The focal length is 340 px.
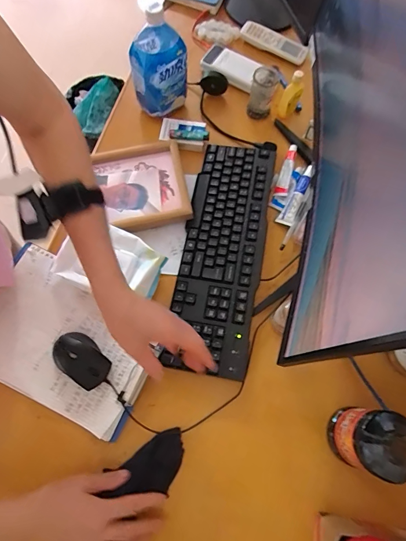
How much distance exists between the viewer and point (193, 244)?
2.045 ft

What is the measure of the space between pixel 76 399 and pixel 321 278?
42.0 cm

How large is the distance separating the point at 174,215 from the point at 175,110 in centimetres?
27.1

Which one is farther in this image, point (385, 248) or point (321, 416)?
point (385, 248)

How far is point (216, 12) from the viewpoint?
85.1cm

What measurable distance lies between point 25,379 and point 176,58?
0.618 metres

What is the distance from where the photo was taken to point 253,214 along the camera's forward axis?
0.638 metres

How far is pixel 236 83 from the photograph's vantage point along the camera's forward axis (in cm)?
77.4

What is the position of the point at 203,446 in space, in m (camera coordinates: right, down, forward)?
(0.001, 0.273, 0.532)

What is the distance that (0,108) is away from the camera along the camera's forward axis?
337 millimetres

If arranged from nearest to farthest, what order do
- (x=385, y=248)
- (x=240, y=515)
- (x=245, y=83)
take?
(x=240, y=515) < (x=245, y=83) < (x=385, y=248)

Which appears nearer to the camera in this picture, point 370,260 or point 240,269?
point 240,269

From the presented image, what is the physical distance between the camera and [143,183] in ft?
2.198

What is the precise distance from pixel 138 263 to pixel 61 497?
34.0 centimetres

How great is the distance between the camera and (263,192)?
25.87 inches

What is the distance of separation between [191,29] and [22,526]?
101.7 cm

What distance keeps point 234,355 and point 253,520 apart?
0.769ft

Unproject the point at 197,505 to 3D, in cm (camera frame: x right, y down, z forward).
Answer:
(-0.9, 34.8, 51.1)

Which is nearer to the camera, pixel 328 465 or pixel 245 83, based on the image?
pixel 328 465

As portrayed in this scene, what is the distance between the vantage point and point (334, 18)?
82.2 cm

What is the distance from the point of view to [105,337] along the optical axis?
57.8cm

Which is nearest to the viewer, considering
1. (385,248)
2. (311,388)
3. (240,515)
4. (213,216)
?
(240,515)

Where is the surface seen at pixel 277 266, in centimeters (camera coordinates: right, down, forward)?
(13.8, -0.8, 63.1)
